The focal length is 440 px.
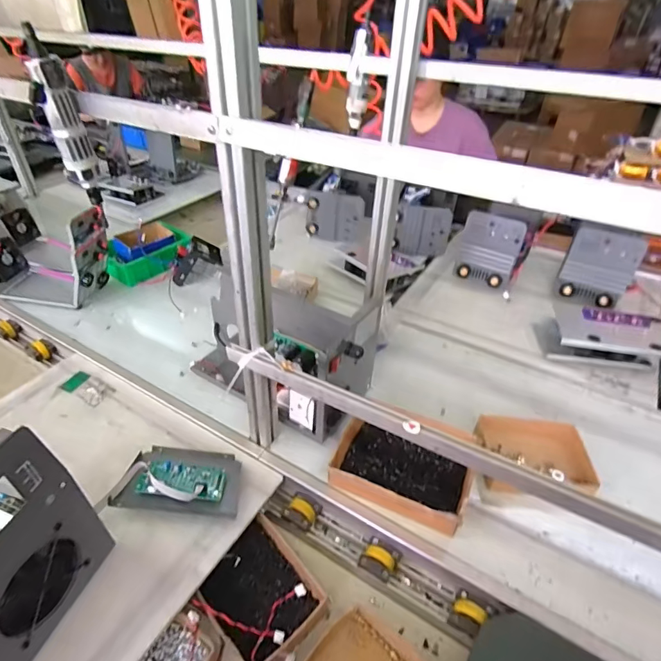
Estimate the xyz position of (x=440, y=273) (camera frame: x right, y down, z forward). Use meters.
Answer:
(0.337, -0.171, 1.381)

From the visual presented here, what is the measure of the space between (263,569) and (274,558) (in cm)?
2.4

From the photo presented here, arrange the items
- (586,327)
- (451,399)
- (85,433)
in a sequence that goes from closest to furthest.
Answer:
(85,433)
(451,399)
(586,327)

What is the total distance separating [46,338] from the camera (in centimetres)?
105.9

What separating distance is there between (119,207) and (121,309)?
0.554 metres

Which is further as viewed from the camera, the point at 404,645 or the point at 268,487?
the point at 268,487

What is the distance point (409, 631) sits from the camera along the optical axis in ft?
2.127

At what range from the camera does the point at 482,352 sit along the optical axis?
108.7 centimetres

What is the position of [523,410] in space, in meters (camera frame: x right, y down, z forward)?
(0.399, 0.168, 0.927)

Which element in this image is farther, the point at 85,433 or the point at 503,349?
the point at 503,349

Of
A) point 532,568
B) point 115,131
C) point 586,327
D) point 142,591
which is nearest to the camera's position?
point 142,591

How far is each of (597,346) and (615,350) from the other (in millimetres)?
33

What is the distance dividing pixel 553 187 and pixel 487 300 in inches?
37.09

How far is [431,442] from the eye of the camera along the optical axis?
20.74 inches

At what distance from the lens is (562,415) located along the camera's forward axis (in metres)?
0.923

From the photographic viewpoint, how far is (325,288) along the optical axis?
4.150 ft

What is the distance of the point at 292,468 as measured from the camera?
2.563 ft

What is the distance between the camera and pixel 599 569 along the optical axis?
68.2 cm

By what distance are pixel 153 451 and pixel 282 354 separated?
0.295 metres

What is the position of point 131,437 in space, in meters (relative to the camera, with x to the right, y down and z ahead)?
(-0.386, 0.207, 0.810)

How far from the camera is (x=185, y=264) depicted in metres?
1.189

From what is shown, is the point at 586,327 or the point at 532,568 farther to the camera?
the point at 586,327

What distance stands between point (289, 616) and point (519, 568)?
1.161ft
